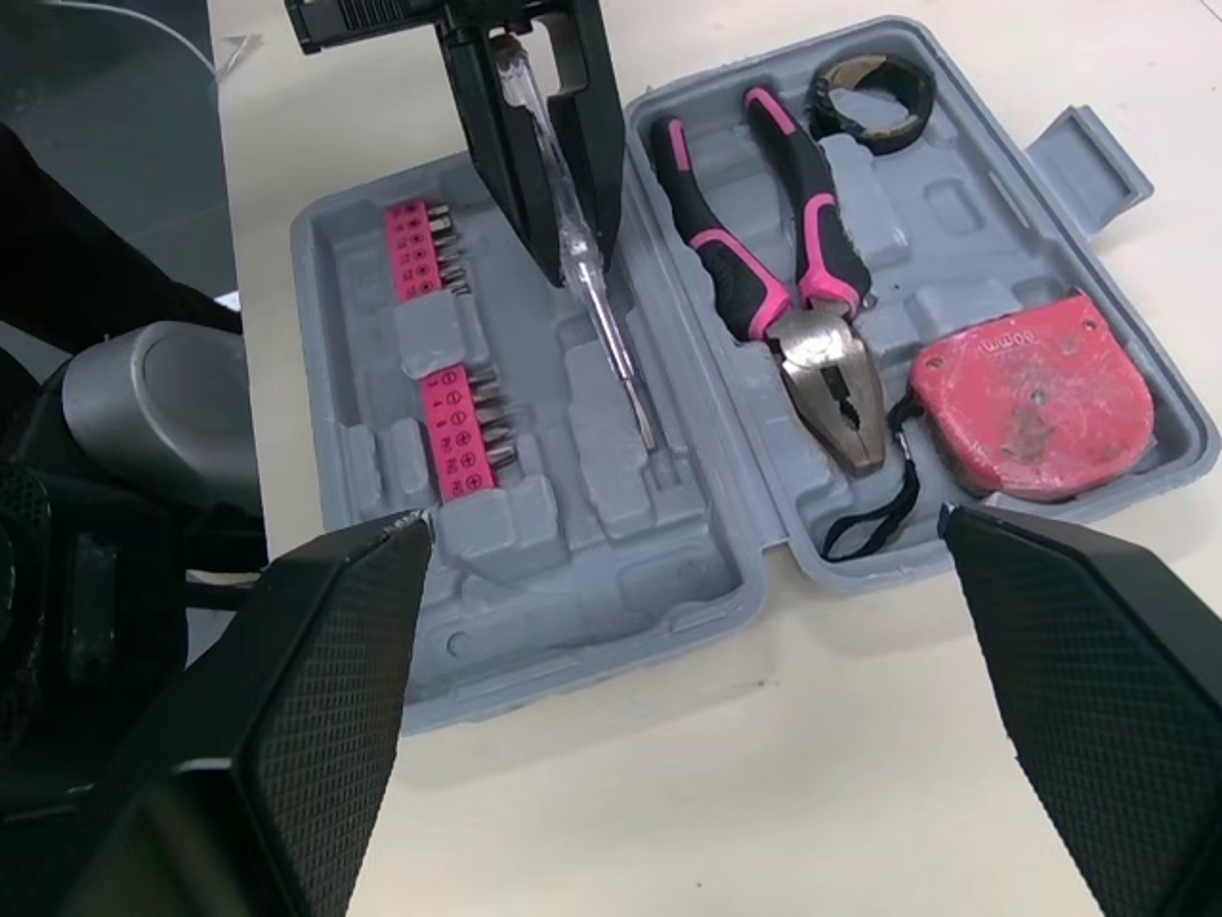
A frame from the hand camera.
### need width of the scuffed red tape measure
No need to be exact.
6 cm

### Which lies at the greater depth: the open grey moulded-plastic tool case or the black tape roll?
the black tape roll

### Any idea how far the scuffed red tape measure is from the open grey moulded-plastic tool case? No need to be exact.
13 cm

